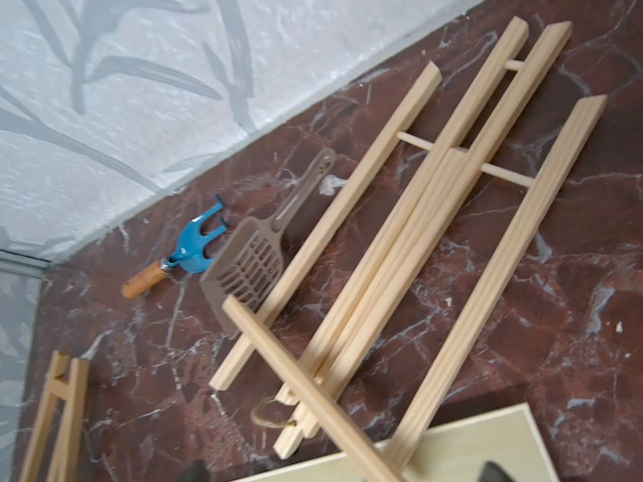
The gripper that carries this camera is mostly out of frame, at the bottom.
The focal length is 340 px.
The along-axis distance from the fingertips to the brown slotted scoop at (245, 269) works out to 11.0 in.
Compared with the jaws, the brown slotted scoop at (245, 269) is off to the left.
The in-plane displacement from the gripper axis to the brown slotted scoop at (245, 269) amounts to 4.2 in left and 2.7 in down.
